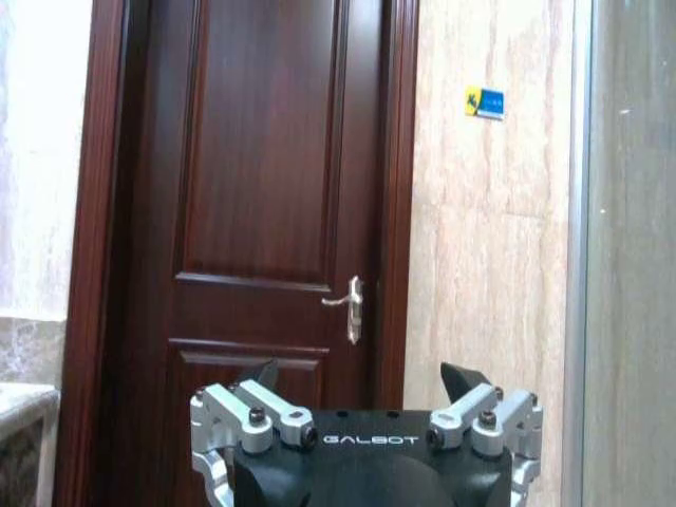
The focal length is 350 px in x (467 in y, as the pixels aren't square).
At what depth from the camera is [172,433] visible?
903 millimetres

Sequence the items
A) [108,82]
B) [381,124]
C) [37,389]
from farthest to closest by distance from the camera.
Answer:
1. [381,124]
2. [108,82]
3. [37,389]

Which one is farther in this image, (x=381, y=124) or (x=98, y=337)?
(x=381, y=124)

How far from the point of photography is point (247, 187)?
0.964m

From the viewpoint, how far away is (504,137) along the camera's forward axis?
3.295ft

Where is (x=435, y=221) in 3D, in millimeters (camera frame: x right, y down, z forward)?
(252, -85, 955)

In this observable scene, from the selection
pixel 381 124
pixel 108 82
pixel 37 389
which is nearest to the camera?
pixel 37 389

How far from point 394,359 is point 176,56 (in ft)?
2.861

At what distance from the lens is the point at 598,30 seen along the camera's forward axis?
103.4 centimetres

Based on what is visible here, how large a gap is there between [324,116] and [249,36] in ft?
0.912

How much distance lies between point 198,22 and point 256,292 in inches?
23.66

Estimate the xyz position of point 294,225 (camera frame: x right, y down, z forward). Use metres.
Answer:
(-0.151, -0.078, 0.983)

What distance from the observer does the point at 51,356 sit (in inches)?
29.99

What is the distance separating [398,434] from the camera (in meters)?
0.128

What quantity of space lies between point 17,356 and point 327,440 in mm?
966

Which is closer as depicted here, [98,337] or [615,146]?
[98,337]

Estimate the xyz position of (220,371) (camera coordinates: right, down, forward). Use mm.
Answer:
(-348, 227, 932)

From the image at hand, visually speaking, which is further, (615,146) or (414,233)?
(615,146)

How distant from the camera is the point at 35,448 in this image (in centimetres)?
73.4

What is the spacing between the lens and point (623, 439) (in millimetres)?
1022

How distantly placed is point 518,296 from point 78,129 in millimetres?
1214

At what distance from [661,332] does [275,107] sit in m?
1.296

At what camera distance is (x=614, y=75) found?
1.035 m
